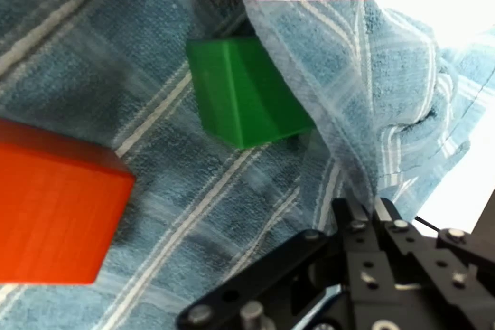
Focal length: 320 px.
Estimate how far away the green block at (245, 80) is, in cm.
14.7
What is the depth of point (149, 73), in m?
0.168
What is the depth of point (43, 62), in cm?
14.0
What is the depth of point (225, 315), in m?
0.082
